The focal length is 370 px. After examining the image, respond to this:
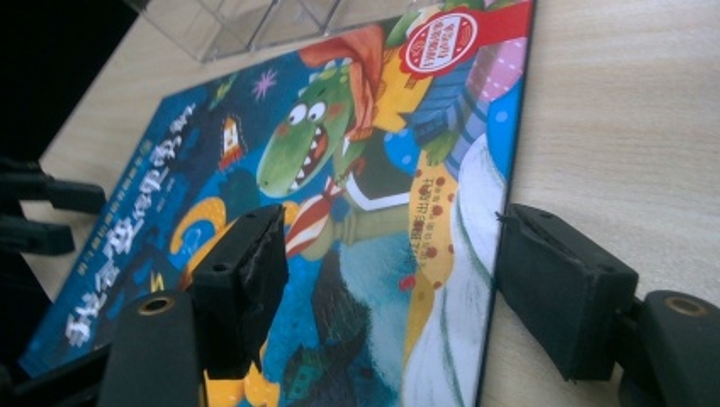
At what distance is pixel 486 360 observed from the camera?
0.338ft

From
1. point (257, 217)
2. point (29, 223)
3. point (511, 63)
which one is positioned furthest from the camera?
point (29, 223)

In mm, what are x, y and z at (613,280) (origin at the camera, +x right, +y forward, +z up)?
(43, 62, -13)

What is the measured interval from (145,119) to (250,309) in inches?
12.27

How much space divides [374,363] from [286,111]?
0.145 m

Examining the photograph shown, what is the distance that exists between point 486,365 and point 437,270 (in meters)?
0.031

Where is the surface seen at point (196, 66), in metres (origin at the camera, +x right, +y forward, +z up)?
(-0.140, 0.315, 0.117)

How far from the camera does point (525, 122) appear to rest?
0.129 meters

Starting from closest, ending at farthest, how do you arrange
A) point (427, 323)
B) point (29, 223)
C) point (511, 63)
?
point (427, 323), point (511, 63), point (29, 223)

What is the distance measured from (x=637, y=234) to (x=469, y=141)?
0.053 metres

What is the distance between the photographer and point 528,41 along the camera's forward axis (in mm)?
142

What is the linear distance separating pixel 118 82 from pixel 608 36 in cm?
47.9

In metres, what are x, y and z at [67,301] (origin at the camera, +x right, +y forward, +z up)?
(-0.193, 0.242, -0.064)

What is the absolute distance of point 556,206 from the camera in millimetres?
112

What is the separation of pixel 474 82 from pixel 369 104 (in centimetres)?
5.0

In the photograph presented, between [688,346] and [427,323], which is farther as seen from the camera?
[427,323]

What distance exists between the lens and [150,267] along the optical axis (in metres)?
0.208

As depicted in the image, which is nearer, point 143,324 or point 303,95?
point 143,324

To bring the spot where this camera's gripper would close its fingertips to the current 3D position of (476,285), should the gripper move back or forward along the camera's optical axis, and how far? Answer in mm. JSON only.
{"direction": "back", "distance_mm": 19}

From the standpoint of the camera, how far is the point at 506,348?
10.2cm

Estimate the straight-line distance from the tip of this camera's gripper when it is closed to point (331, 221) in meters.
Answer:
0.040

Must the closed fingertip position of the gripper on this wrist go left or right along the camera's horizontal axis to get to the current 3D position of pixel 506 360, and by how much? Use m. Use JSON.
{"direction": "right", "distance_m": 0.032}

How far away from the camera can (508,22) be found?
0.489 ft

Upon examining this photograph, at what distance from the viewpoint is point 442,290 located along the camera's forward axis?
10.8cm

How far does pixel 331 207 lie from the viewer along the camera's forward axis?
0.153 meters

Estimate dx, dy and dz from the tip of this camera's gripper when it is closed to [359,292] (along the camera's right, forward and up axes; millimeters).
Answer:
(-9, 3, -21)
